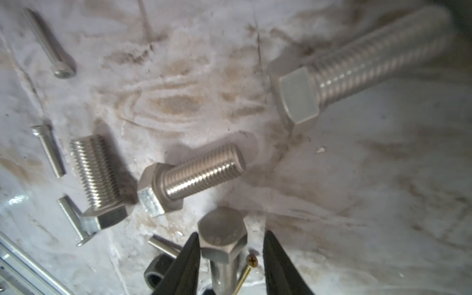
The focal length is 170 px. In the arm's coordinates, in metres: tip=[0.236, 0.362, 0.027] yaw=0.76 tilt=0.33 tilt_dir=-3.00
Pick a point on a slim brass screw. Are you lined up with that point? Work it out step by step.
Slim brass screw: pixel (253, 260)
Going straight down, the gripper lands at: (230, 241)
Gap right in the image ≈ 0.013 m
Gap up in the image ≈ -0.015 m
Image right, in the arm's axes = (cos(yaw), sin(yaw)) = (cos(0.76), sin(0.76)) = (0.725, 0.689)
Image up, in the arm's axes = (-sin(yaw), cos(yaw)) = (-0.689, 0.725)
Move = gap right · image right + gap up · image up = 0.013 · (0.725, 0.689) + (-0.015) · (-0.689, 0.725) = (0.020, -0.002) m
Target = tip + move = (0.236, 0.362) + (0.020, -0.002) = (0.256, 0.360) m
Distance to move = √(0.020² + (-0.002)²) = 0.02010 m
Lined up (within 0.02 m)? 0.02010 ≥ 0.02, so no
